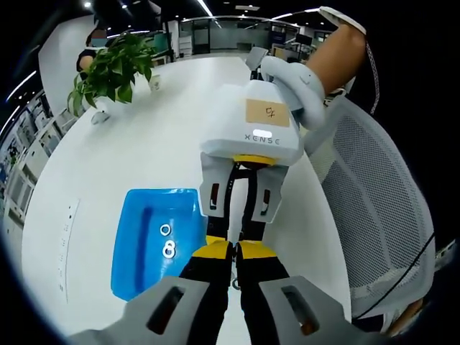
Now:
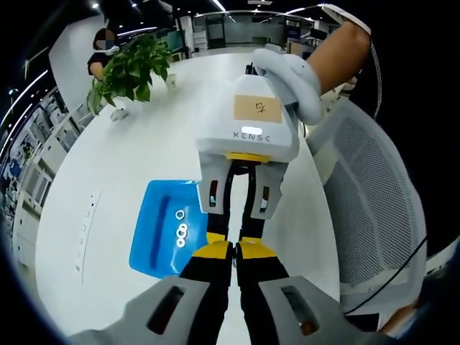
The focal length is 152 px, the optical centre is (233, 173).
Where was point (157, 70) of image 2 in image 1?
[141, 69]
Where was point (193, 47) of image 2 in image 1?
[178, 52]
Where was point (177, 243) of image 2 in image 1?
[164, 263]
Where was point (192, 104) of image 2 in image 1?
[177, 106]
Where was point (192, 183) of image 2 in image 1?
[177, 192]
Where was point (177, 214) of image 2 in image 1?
[162, 229]
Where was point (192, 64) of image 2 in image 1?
[176, 67]
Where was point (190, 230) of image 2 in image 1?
[179, 248]
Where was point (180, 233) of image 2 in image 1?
[167, 251]
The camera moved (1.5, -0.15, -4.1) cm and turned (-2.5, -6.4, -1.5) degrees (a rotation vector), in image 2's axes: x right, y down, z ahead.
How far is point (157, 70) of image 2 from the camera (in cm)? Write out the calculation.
In image 1: (141, 69)
Lens distortion: too large to triangulate
Depth by eye ~ 42.4 cm
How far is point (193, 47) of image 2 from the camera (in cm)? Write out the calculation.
In image 1: (178, 52)
Lens distortion: too large to triangulate
Depth by eye ~ 427.7 cm
